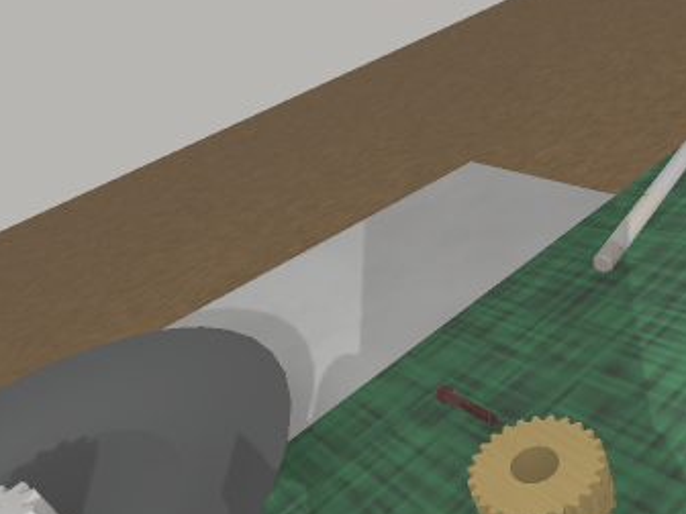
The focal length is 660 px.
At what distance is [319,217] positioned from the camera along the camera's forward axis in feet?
7.912

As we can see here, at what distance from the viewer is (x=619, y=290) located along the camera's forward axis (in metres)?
0.253

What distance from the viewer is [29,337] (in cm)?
244.1

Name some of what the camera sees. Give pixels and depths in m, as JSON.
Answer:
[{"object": "pen", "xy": [644, 209], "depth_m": 0.286}, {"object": "gear", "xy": [552, 502], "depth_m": 0.159}, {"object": "bolt", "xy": [464, 404], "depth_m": 0.224}]

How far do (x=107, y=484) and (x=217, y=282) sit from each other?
1.982 meters

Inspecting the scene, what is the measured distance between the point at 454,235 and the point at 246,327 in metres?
0.121

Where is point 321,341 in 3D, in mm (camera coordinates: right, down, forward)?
(-9, 40, 313)

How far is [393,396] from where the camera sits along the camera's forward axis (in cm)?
25.2

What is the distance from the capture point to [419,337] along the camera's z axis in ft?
0.926

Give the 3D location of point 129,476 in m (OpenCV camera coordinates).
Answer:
(-0.083, 0.087, 0.269)

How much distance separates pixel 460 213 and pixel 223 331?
0.501 ft

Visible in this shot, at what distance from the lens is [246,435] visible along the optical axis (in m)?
0.242

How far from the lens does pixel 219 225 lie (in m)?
2.770

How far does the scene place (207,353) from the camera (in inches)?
11.99
